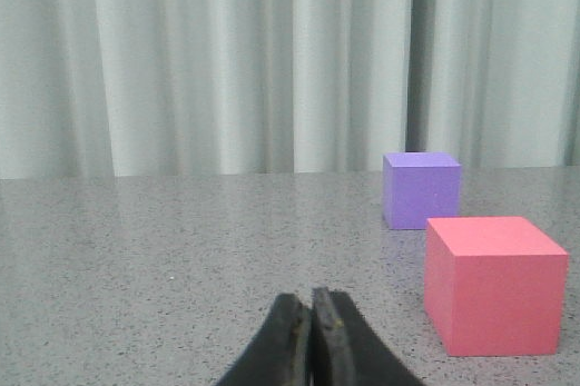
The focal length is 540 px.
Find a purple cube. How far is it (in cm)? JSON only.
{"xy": [421, 181], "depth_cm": 48.3}
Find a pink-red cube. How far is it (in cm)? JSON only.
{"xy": [494, 270], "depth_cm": 28.6}
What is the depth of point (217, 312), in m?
0.353
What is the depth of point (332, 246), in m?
0.459
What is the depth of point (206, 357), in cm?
30.5
